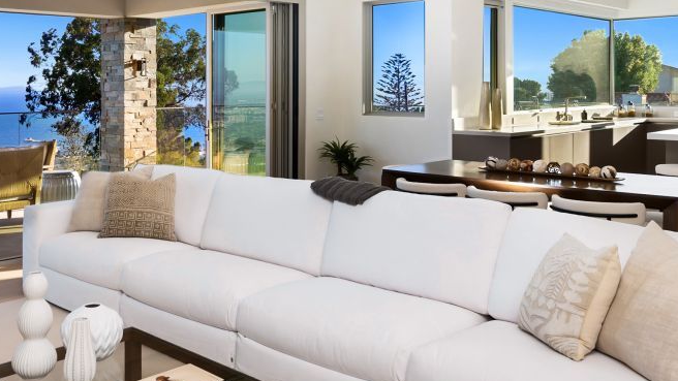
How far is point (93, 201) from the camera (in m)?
4.613
